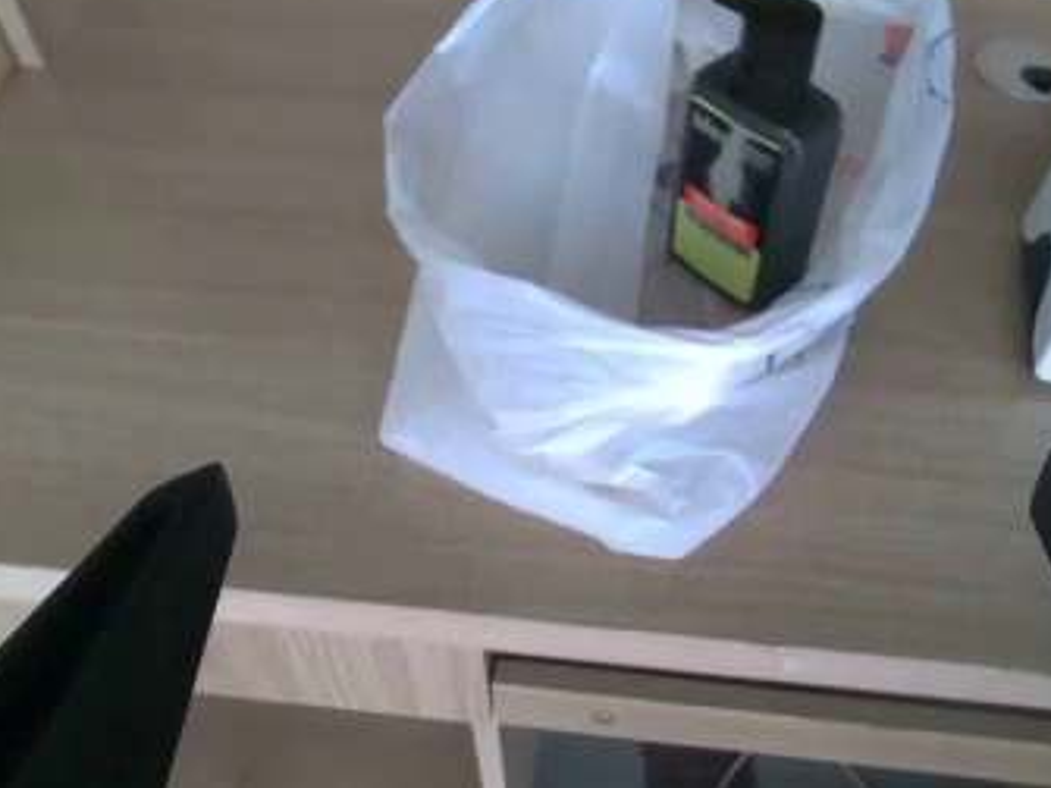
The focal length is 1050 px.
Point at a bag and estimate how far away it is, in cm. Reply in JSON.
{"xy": [607, 397], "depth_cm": 34.8}
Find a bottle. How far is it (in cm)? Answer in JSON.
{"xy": [760, 145], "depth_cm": 40.8}
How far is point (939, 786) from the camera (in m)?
1.054
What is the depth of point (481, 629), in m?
0.400
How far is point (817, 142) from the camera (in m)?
0.403
